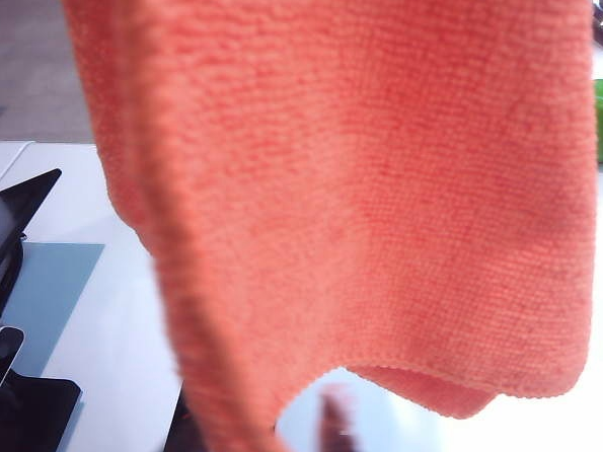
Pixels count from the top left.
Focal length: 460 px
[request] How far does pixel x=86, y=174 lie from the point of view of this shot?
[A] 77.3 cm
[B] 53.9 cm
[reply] B
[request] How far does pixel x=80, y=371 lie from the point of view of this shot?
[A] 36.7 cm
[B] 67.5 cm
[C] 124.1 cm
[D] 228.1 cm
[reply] A
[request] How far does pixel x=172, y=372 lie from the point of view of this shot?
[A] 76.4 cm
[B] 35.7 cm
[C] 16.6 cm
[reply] B
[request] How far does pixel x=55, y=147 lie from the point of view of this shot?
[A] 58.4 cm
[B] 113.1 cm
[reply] A
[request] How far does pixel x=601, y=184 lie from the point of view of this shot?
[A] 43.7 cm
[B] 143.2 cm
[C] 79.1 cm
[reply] A
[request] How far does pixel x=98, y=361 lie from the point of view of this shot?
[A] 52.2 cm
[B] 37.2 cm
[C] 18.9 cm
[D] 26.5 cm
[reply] B
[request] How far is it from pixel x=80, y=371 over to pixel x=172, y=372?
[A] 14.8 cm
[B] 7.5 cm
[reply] B
